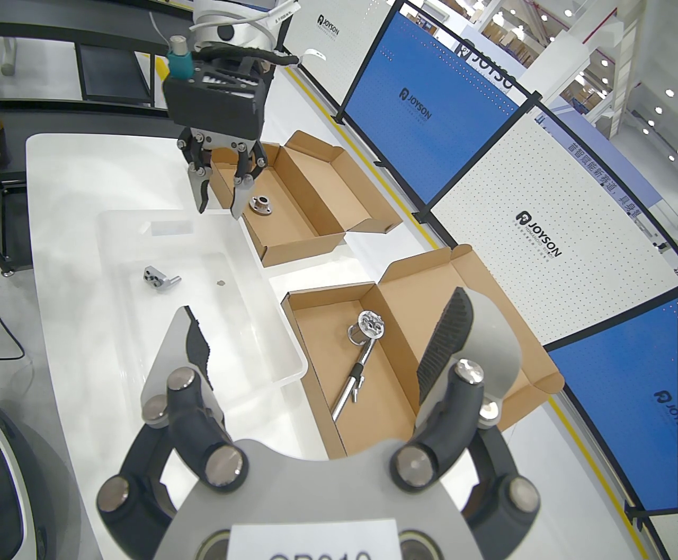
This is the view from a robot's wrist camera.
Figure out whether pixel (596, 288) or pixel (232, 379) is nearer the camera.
Pixel (232, 379)
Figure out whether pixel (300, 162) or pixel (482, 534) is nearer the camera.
Pixel (482, 534)
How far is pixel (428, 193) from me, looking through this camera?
2.18 m
